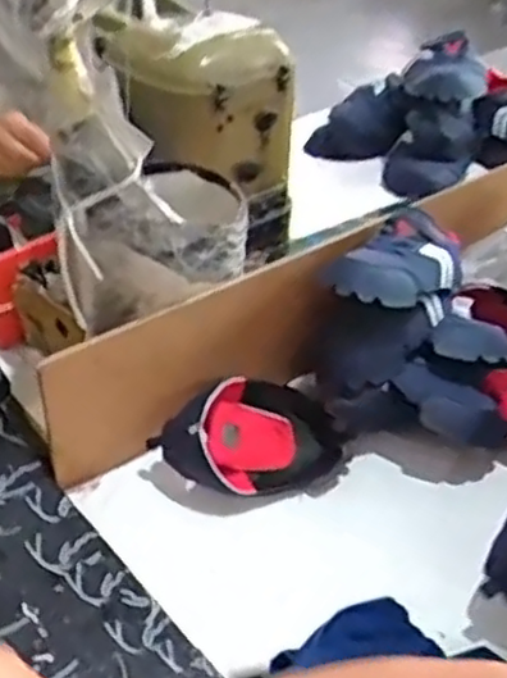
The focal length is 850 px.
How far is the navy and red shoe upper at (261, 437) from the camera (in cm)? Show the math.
Edge pixels: (167, 421), (338, 464)
Physical span ≈ 18.2 cm
Span in pixels = √((338 - 167)² + (464 - 421)²) = 176 px
Depth = focal length · physical span / span in pixels = 850 · 18.2 / 176 = 87.9 cm
